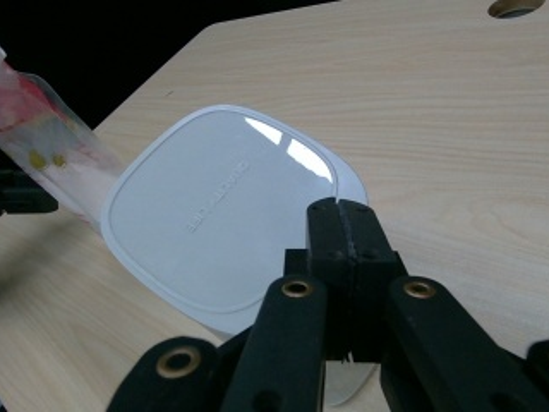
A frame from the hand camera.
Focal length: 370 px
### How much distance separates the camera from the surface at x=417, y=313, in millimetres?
About 63 millimetres.

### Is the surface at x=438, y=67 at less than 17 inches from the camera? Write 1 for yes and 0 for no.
1

